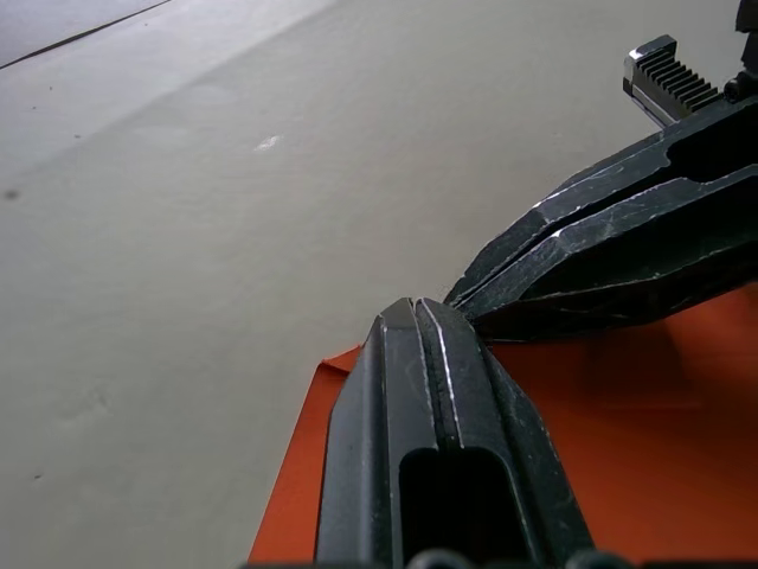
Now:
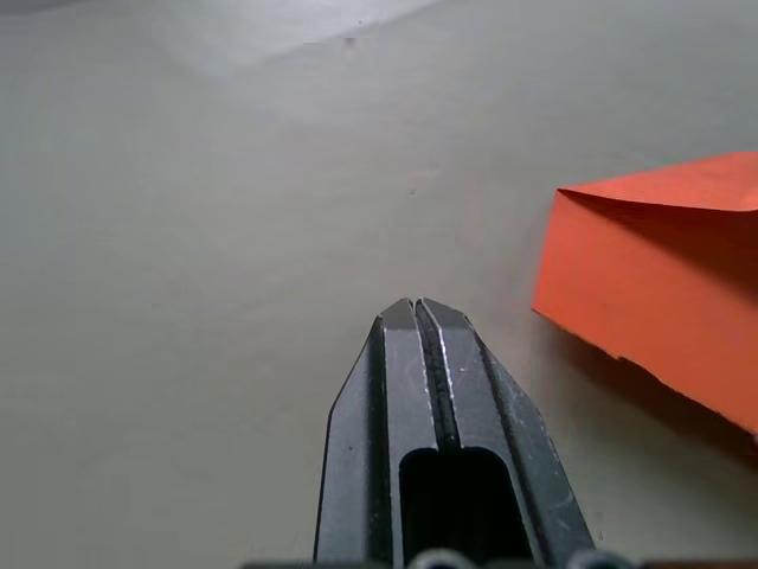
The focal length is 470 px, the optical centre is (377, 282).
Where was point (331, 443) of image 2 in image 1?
on the gripper
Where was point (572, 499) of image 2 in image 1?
on the gripper
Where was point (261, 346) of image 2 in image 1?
out of view
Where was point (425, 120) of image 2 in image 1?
[165, 269]
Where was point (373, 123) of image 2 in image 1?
[77, 300]
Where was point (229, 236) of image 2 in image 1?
out of view
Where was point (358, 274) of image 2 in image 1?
out of view
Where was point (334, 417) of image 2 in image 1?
on the gripper
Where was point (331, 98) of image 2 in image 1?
[18, 270]
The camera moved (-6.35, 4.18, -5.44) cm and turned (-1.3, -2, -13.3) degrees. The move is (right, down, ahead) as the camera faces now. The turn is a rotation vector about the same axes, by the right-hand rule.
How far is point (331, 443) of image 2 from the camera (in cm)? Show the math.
Match in image 1: it moves with the camera, so can't triangulate
Estimated depth ≈ 6.2 cm
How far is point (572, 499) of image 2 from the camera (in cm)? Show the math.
Match in image 1: it moves with the camera, so can't triangulate
Estimated depth ≈ 5.7 cm
